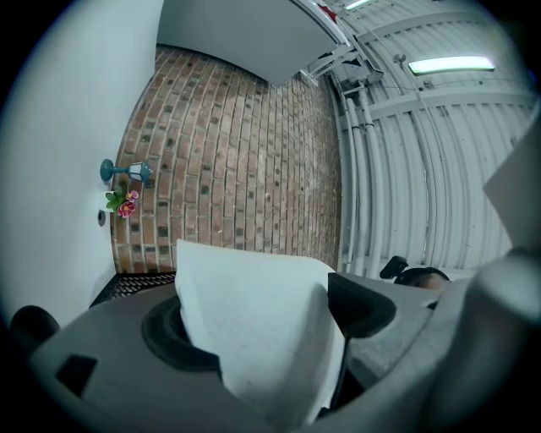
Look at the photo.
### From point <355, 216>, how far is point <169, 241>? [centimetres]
149.4

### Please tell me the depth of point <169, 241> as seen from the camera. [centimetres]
43.6

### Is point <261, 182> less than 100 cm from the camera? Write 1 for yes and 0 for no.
1

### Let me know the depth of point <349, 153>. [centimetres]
140.2

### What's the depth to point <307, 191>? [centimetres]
95.1

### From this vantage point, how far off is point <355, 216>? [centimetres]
119.2

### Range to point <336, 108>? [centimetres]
141.4

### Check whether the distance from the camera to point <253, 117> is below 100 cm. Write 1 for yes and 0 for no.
1

